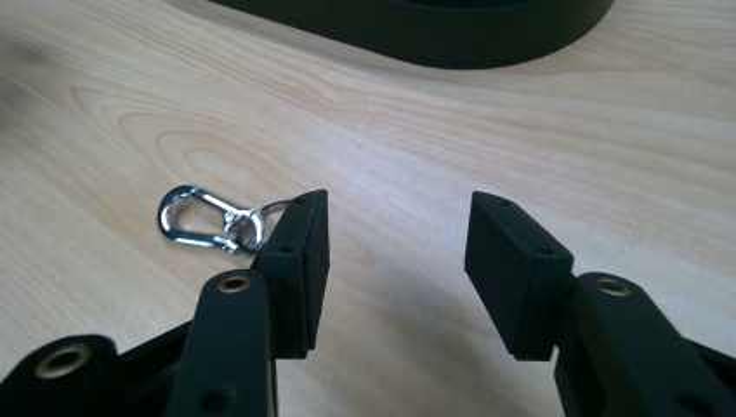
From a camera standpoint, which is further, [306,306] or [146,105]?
[146,105]

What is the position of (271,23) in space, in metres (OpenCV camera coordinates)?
(-0.054, -0.105, 0.214)

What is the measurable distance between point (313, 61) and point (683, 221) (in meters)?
0.170

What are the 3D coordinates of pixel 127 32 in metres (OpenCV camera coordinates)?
(-0.147, -0.108, 0.230)

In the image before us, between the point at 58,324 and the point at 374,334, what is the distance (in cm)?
12.0

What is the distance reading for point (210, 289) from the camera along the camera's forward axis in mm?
68

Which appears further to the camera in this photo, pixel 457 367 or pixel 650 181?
pixel 650 181

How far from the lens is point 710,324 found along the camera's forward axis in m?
0.112

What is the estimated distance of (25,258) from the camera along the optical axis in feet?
0.520

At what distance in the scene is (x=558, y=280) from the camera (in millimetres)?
72

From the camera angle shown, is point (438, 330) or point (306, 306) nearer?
point (306, 306)

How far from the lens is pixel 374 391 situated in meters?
0.116

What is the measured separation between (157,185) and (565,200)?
16.9 centimetres

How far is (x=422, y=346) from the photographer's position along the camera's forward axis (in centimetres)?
12.0

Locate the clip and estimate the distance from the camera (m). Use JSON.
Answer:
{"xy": [207, 221], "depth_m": 0.154}

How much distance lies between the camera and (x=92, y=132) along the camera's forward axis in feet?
0.624

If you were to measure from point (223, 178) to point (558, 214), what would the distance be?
0.135 meters

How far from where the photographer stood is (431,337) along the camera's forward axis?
0.121 meters
